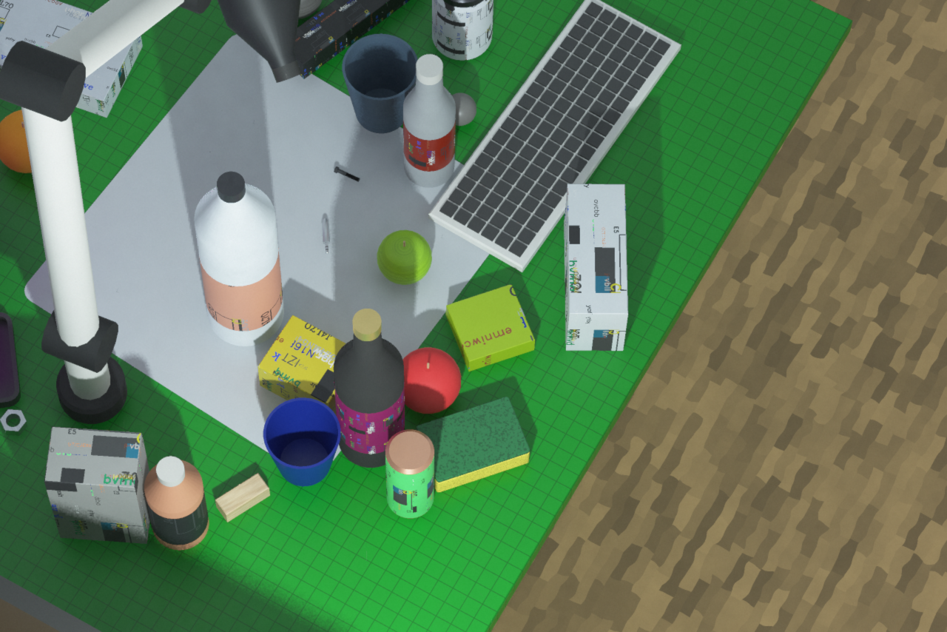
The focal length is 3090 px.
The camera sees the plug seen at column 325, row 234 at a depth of 12 feet.
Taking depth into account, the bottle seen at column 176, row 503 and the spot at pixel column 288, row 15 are 2 feet apart.
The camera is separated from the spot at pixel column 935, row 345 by 14 feet.
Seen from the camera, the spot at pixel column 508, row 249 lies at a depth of 12 feet.
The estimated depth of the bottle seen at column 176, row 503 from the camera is 11 feet.
